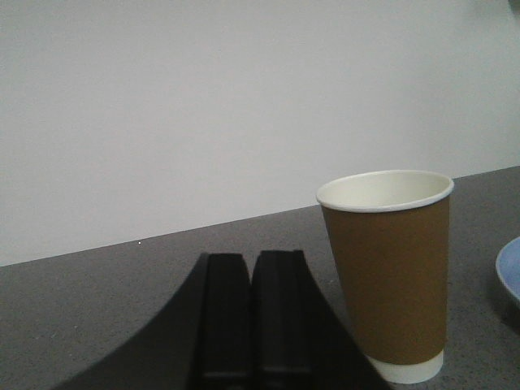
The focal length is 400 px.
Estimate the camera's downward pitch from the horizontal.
15°
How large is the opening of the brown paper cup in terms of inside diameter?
0.08 metres
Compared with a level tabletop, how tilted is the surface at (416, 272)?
83°
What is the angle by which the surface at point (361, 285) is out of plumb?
8°
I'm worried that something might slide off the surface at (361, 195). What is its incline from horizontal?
72°
